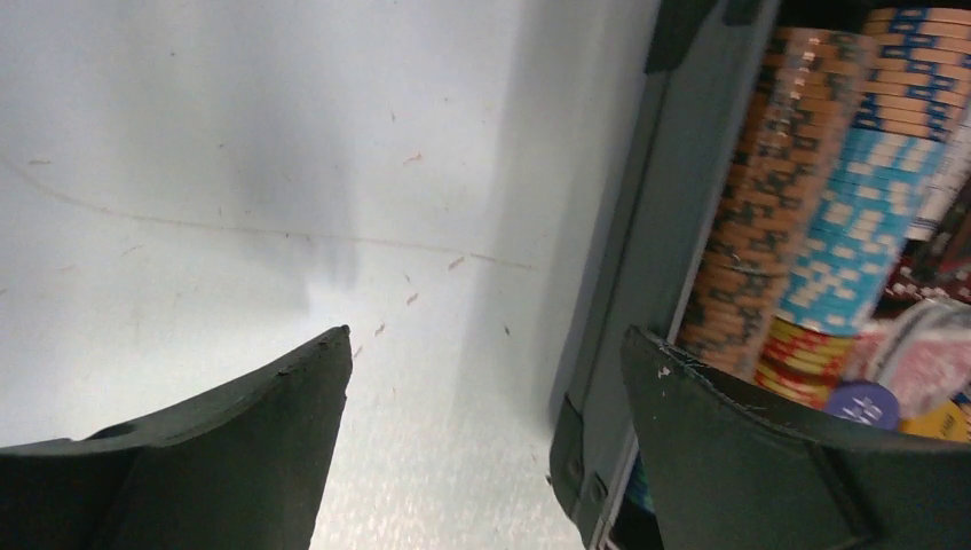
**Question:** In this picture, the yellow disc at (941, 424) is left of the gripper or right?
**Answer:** Right

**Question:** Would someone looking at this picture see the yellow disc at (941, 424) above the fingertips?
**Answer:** No

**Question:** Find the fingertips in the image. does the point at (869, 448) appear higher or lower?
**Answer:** Lower

